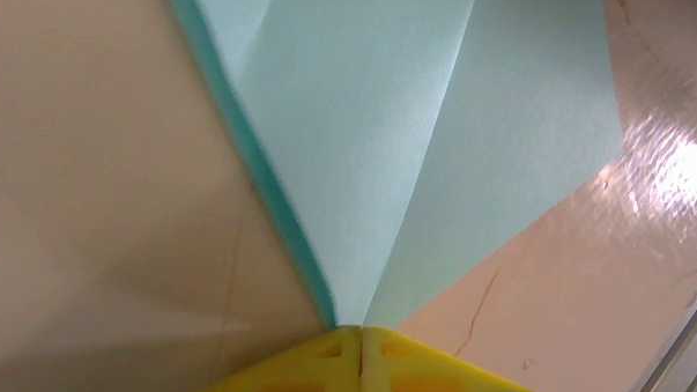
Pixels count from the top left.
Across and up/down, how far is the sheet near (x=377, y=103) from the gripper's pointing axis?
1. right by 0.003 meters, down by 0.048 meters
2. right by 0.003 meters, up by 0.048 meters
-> 2
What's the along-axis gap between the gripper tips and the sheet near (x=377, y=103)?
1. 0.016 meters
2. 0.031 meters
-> 1
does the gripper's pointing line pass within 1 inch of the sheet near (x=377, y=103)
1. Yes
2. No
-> 2
